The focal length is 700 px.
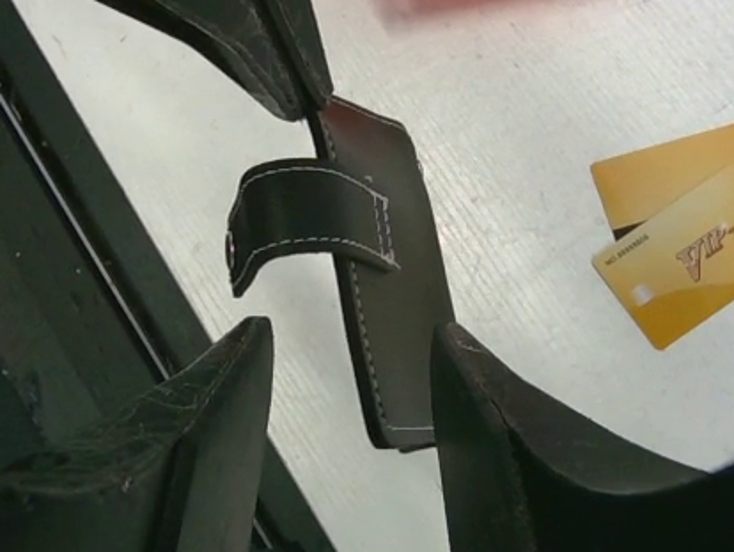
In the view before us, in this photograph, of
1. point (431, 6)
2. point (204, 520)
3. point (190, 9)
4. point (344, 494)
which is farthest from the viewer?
point (431, 6)

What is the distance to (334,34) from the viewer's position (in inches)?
14.46

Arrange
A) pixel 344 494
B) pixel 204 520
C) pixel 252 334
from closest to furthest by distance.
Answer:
pixel 204 520 < pixel 252 334 < pixel 344 494

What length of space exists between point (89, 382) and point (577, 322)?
0.242 m

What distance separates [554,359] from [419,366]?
0.610 ft

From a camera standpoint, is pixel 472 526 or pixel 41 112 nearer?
pixel 472 526

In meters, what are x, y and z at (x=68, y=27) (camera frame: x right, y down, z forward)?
(-0.167, -0.138, 0.380)

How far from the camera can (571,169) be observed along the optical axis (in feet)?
1.139

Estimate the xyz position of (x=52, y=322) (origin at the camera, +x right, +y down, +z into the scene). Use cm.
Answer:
(-16.1, 2.3, 35.5)

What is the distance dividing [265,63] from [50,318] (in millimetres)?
267

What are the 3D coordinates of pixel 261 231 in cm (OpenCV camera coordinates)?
(-2.2, -0.9, 14.7)

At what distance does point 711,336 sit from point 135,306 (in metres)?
0.283

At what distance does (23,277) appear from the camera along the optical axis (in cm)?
36.0

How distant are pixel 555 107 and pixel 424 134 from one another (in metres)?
0.068

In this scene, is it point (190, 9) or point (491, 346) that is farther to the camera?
point (491, 346)

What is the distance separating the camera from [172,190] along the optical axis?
0.362 meters

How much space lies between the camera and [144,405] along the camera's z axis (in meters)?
0.096

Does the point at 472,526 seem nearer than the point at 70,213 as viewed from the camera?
Yes

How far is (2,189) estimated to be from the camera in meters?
0.368

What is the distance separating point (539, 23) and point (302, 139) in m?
0.138

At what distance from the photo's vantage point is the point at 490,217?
13.65 inches

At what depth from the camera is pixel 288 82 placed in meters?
0.150

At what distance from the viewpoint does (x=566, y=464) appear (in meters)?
0.074
